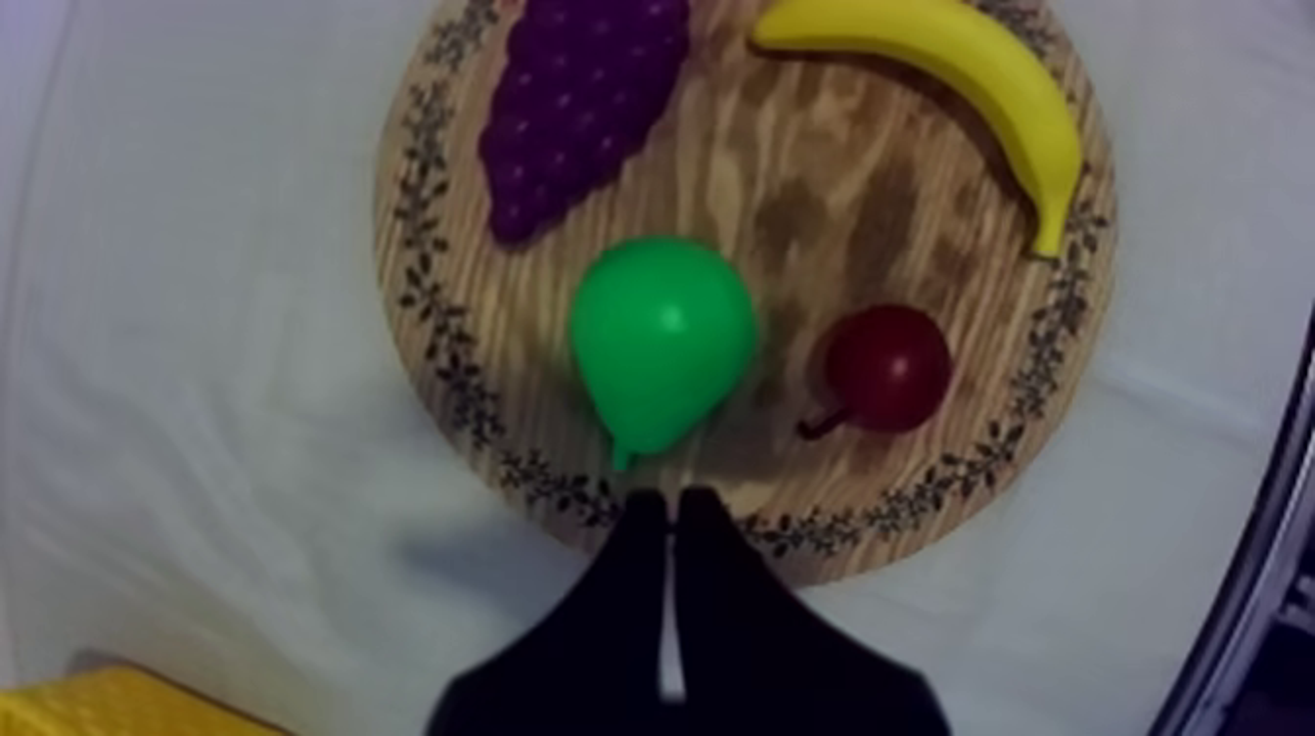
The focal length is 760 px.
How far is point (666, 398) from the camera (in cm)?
27.5
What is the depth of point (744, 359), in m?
0.279
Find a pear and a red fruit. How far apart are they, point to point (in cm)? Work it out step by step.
Pear: pixel (662, 337), depth: about 26.3 cm
Red fruit: pixel (885, 368), depth: about 27.6 cm
Difference across the image: about 8.5 cm
Depth difference = 27.6 - 26.3 = 1.3 cm
Straight-line distance = sqrt(difference across the image^2 + depth difference^2) = sqrt(8.5^2 + 1.3^2) = 8.6 cm
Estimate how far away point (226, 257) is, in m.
0.332
